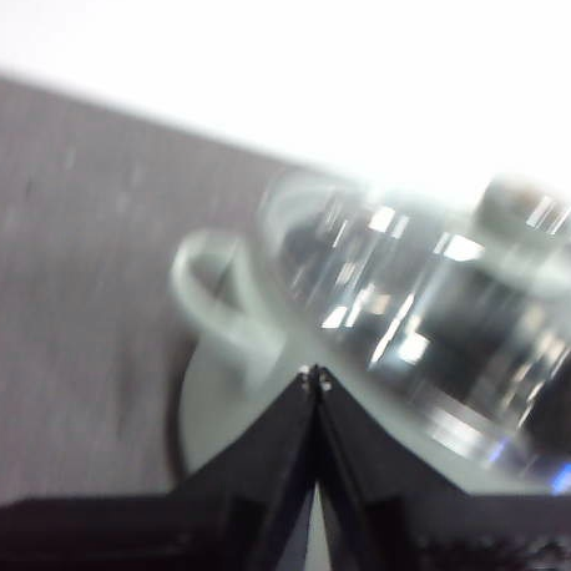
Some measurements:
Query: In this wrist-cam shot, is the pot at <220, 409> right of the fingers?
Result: no
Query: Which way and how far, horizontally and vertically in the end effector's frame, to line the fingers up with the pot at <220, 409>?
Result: 43 mm left / 76 mm down.
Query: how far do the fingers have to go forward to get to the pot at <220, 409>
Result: Approximately 103 mm.
